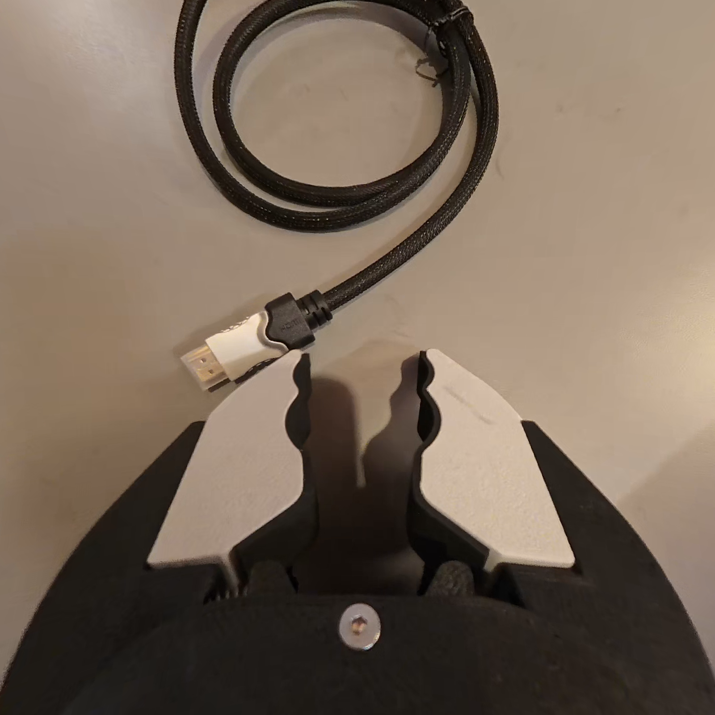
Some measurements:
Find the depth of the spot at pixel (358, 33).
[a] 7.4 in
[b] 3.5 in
[a]
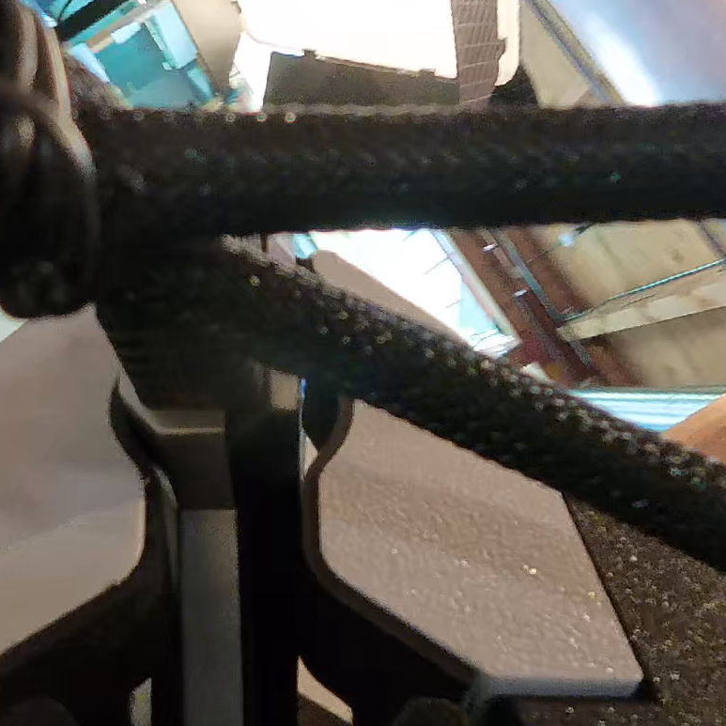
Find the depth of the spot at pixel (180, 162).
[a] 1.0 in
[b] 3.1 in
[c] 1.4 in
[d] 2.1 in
[d]
